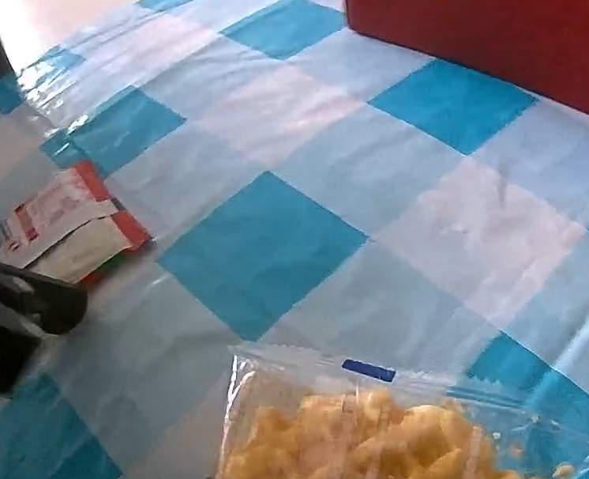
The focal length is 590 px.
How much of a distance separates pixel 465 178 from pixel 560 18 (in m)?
0.082

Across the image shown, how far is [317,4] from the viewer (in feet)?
1.060

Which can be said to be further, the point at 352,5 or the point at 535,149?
the point at 352,5

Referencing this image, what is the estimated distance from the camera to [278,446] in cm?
11.7

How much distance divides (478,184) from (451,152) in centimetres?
2.0

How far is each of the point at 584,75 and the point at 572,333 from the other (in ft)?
0.396

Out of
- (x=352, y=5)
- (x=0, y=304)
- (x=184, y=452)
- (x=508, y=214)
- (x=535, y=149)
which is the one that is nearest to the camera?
(x=0, y=304)

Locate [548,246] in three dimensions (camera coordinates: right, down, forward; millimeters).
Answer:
(87, 0, 192)

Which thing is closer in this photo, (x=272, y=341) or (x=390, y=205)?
(x=272, y=341)

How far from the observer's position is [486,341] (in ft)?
0.565

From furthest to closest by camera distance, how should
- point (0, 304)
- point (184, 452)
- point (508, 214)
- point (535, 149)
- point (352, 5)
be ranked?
1. point (352, 5)
2. point (535, 149)
3. point (508, 214)
4. point (184, 452)
5. point (0, 304)

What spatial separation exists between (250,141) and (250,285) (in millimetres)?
74

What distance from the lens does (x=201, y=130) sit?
0.840 feet

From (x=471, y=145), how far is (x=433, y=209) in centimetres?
3.9

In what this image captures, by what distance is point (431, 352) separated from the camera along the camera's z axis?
0.173 metres

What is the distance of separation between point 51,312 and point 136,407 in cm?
4.1

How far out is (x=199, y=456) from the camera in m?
0.161

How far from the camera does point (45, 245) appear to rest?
0.222 metres

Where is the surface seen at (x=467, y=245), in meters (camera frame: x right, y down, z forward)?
(0.059, 0.001, 0.196)

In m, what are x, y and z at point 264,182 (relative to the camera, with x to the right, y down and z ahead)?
(-0.012, -0.022, 0.228)

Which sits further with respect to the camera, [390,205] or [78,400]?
[390,205]

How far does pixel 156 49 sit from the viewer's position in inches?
12.38

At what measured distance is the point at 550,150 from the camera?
22.2 centimetres
